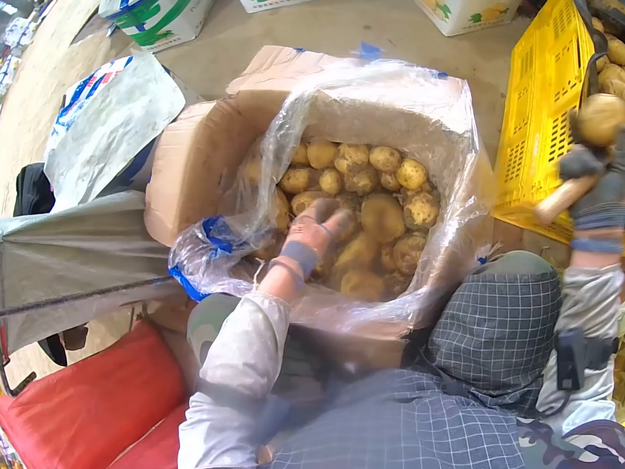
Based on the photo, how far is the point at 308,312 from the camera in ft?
1.513

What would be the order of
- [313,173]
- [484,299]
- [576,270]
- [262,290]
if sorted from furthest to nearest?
[313,173] > [262,290] > [484,299] > [576,270]

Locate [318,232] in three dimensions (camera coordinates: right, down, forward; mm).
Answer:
(8, -3, 395)

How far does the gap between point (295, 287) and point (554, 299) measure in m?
0.335

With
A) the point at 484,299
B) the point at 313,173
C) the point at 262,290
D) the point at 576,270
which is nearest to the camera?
the point at 576,270

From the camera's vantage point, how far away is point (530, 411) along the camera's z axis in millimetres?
262

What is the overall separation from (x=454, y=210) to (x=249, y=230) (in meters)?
0.388

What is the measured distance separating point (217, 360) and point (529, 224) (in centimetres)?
78.8

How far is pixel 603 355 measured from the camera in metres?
0.182

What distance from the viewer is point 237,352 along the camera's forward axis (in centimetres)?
32.9

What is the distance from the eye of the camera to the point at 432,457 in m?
0.166

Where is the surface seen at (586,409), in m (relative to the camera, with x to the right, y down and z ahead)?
(0.275, 0.183, 0.161)

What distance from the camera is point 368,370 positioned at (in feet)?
1.517

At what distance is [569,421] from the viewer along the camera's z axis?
0.167 meters

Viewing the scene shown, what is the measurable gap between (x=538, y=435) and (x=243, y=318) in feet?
1.168

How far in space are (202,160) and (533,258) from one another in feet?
1.889

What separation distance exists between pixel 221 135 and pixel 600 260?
645 mm

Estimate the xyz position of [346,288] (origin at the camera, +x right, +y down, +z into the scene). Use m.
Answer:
(0.065, 0.105, 0.566)

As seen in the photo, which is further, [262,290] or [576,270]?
[262,290]

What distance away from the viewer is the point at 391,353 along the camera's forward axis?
1.511 feet

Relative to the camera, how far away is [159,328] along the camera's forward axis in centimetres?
91.0
